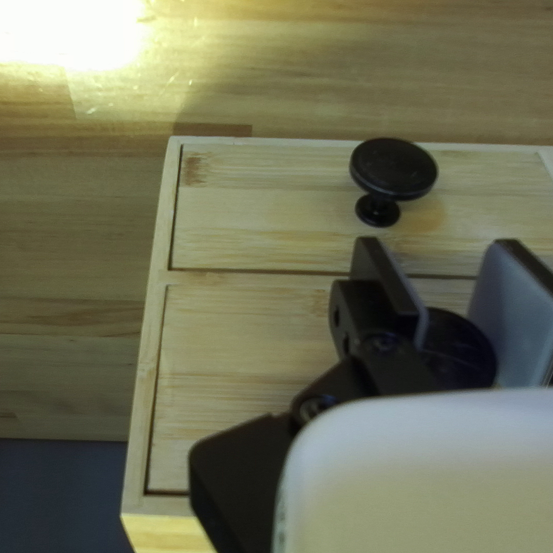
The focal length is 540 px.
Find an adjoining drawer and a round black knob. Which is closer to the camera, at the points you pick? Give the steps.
Adjoining drawer: pixel (266, 196), depth: about 21.8 cm
Round black knob: pixel (392, 168), depth: about 19.8 cm
Compare the depths: 19.8 < 21.8
Answer: round black knob
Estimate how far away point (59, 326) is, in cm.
38.3
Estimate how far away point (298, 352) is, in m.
0.174
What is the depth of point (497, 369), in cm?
13.7
